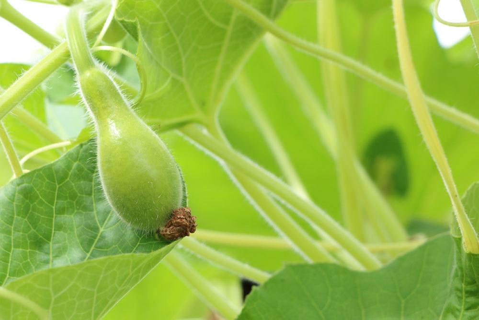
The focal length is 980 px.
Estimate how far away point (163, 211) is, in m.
0.37
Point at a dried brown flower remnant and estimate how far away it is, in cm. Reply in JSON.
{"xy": [179, 224], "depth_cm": 37.3}
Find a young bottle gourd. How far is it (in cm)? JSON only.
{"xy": [134, 162], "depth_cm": 36.0}
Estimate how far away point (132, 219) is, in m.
0.37
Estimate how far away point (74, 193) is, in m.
0.42
